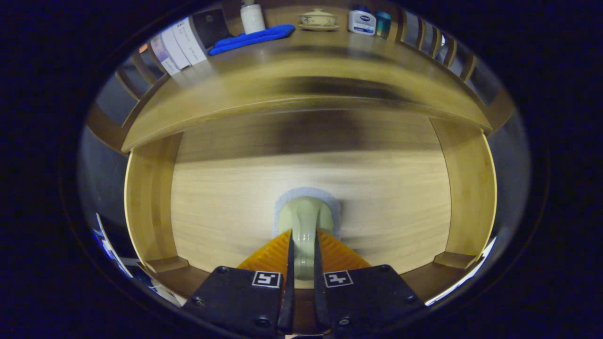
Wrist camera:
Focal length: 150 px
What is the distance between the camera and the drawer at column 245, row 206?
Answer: 18.4 cm
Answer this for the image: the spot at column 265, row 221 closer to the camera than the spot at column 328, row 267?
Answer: no
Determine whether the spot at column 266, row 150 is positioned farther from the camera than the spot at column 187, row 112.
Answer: yes
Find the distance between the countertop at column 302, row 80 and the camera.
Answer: 8.6 cm
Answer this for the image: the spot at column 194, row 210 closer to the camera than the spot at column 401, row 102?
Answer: no
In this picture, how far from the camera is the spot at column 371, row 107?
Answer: 8.3 cm
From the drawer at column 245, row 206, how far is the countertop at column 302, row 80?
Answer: 17.7 cm
